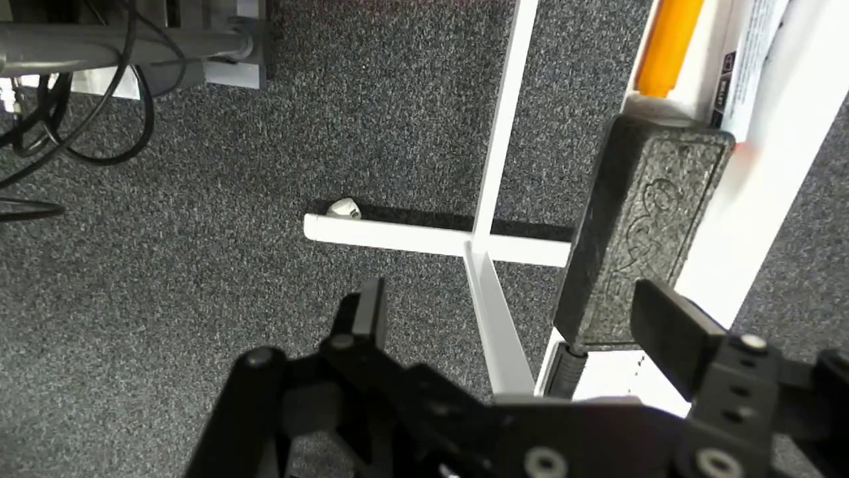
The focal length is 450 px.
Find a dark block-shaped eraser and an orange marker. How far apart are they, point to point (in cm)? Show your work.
Dark block-shaped eraser: at (661, 160), depth ≈ 20.9 cm
Orange marker: at (655, 72), depth ≈ 21.4 cm
Offset across the image ≈ 4.2 cm
Depth offset = 21.4 - 20.9 = 0.5 cm
Straight-line distance = sqrt(offset across the image^2 + depth offset^2) = sqrt(4.2^2 + 0.5^2) = 4.2 cm
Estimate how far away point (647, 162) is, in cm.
20.8
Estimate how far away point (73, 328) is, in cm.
121.6
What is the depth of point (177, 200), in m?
1.07
